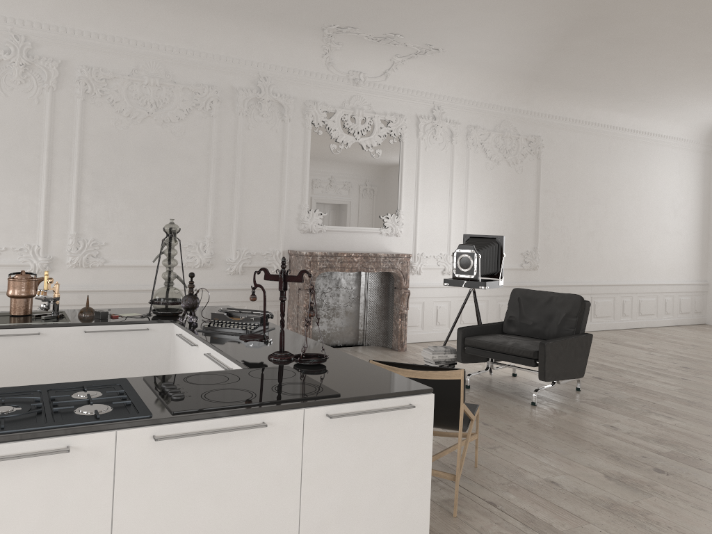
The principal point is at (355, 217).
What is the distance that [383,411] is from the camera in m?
2.32

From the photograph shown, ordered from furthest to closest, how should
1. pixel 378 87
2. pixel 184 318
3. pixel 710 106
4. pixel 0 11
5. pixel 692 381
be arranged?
pixel 710 106
pixel 378 87
pixel 692 381
pixel 0 11
pixel 184 318

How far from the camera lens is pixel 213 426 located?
2.03m

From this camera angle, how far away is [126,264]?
6586 mm

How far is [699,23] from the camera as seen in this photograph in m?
6.43

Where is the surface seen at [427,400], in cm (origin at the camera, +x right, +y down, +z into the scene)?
(29, 73, 246)

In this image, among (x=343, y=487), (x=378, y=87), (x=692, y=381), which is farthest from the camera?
(x=378, y=87)

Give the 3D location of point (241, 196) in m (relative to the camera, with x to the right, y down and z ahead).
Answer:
(-1.35, -0.25, 7.25)

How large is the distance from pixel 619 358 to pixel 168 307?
20.3ft

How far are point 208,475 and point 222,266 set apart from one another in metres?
5.23

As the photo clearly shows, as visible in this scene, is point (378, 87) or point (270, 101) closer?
point (270, 101)

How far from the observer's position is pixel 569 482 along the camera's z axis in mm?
3826

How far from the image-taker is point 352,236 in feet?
26.2

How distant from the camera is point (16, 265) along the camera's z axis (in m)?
6.08

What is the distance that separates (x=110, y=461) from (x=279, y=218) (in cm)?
565

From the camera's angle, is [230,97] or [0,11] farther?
[230,97]

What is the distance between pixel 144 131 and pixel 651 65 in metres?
6.35

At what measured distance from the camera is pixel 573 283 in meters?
9.98

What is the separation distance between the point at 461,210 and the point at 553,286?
218 cm

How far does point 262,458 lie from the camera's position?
2120 mm

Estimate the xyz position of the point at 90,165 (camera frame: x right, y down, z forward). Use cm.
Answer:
(-278, -55, 643)

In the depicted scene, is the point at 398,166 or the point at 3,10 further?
the point at 398,166

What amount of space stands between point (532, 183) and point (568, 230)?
1082 mm
